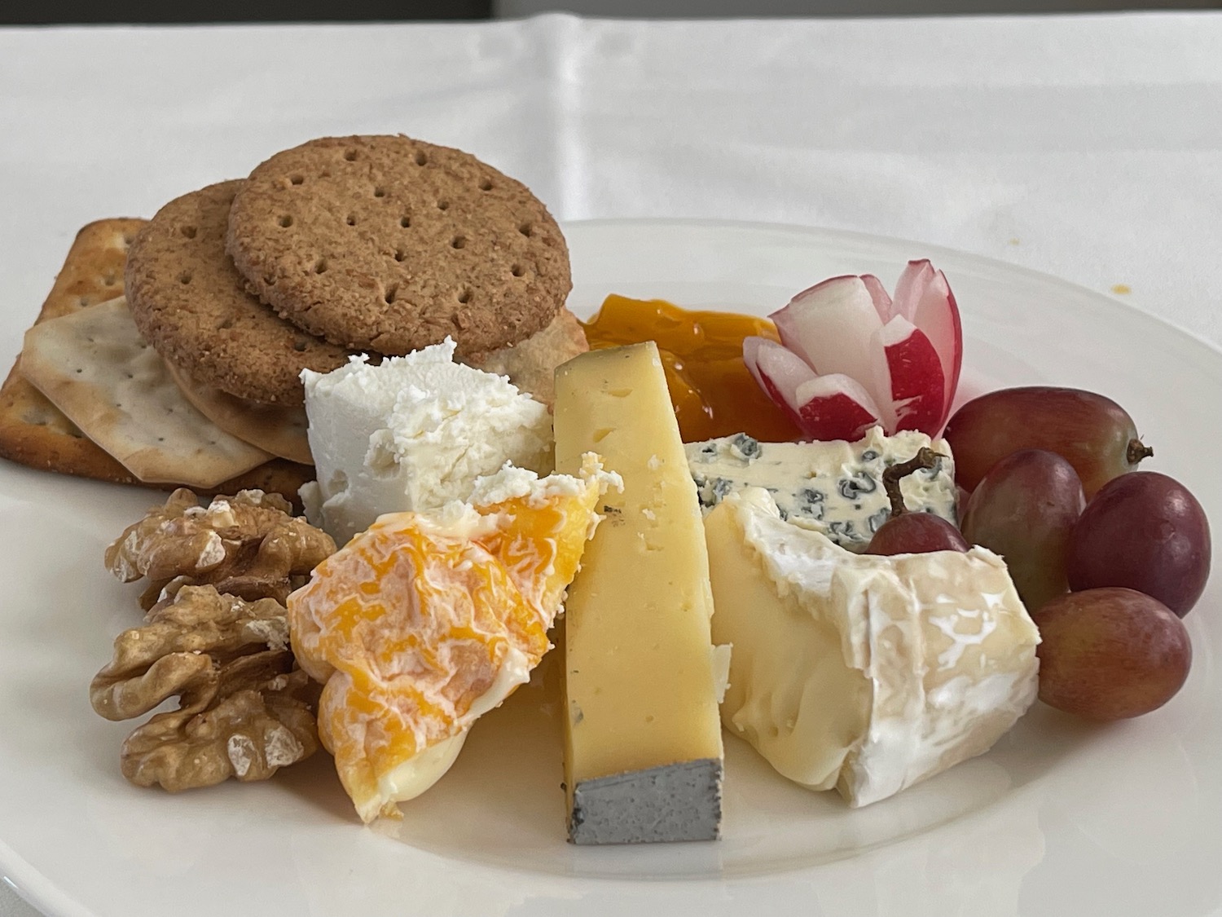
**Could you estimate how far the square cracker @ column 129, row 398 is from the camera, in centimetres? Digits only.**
36.1

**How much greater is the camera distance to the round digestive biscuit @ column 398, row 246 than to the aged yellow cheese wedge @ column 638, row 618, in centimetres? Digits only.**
6.6

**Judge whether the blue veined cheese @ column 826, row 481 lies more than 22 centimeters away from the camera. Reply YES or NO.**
YES

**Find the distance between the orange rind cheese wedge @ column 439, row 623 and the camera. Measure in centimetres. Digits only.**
28.5

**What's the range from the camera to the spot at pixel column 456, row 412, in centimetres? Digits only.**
32.7

